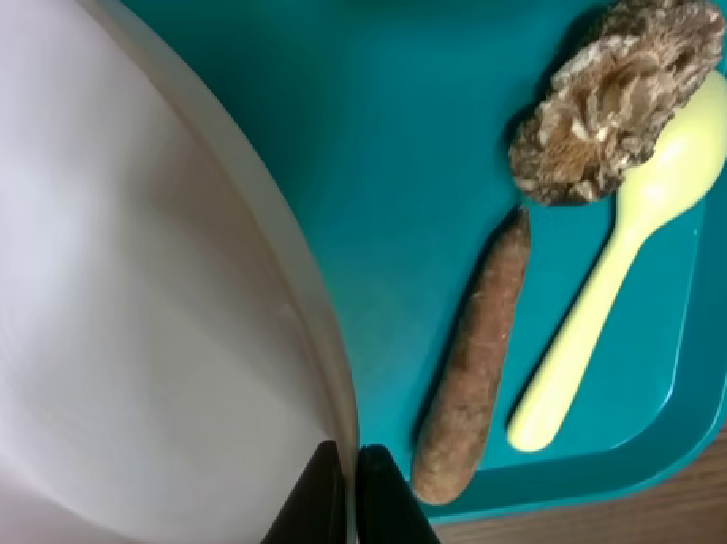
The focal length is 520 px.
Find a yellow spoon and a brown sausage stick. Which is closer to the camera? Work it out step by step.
Yellow spoon: at (666, 184), depth: about 17.0 cm
Brown sausage stick: at (455, 427), depth: about 19.7 cm
Compare the depths: 17.0 < 19.7
Closer to the camera: yellow spoon
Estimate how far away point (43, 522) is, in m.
0.144
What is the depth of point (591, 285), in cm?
19.5
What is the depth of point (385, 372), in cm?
21.2
